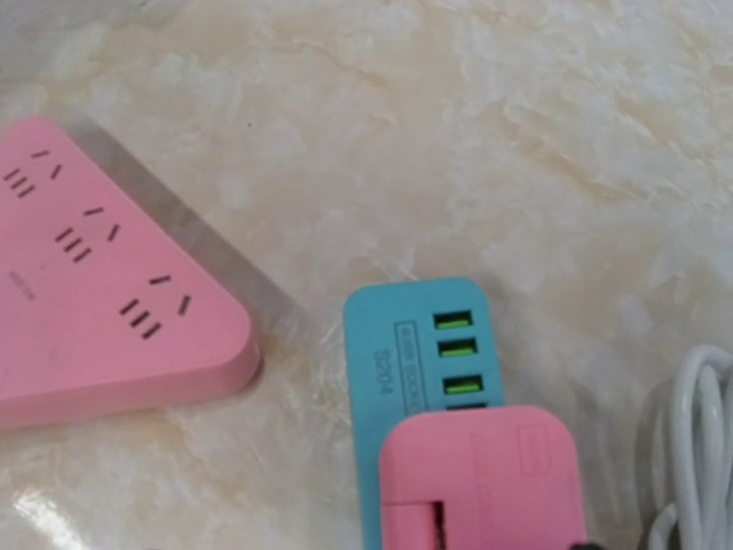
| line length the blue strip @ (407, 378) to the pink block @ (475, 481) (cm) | 4 |
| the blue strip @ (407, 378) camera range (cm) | 18 |
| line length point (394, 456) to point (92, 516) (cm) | 12 |
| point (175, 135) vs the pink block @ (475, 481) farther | point (175, 135) |
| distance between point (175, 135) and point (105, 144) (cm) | 3 |
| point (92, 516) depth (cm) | 20 |
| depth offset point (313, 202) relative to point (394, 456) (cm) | 8 |
